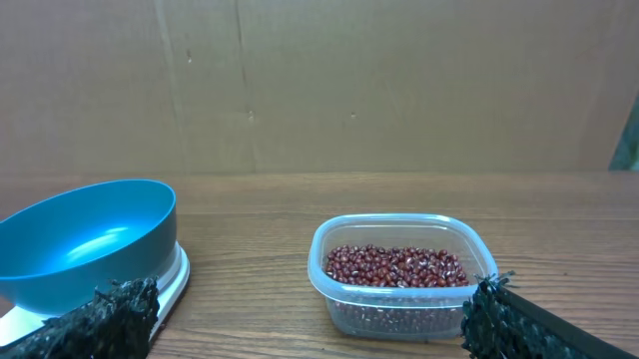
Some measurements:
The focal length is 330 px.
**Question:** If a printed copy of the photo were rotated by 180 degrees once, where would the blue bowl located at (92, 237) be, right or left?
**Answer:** Right.

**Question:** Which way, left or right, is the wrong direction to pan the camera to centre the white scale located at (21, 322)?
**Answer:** Right.

